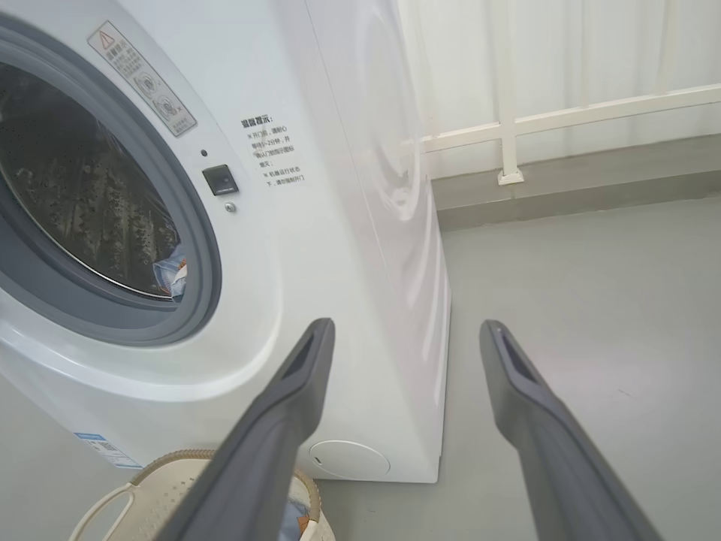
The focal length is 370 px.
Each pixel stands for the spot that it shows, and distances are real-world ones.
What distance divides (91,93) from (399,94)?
29.8 centimetres

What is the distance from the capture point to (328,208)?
10.04 inches

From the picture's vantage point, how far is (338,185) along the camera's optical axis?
0.251m

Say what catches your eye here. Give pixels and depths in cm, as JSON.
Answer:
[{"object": "drum", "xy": [67, 188], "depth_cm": 49.8}]

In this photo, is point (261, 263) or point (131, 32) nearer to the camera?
point (131, 32)

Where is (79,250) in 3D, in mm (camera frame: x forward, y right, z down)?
(505, -367, -26)

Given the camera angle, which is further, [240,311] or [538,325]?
[538,325]

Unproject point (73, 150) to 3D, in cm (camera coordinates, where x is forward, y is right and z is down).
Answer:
(50.0, -37.5, -15.7)

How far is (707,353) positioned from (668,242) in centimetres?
29.7

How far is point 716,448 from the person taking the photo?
1.276 feet

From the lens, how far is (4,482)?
2.391 feet

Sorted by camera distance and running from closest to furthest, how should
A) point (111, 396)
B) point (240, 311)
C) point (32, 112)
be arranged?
point (240, 311) → point (32, 112) → point (111, 396)

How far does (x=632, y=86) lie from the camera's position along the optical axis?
2.542ft

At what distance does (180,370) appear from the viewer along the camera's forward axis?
45.2cm

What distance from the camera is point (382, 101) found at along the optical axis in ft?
1.165

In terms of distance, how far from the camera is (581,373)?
533 millimetres

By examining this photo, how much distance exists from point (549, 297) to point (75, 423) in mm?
827

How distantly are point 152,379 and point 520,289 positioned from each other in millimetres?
642
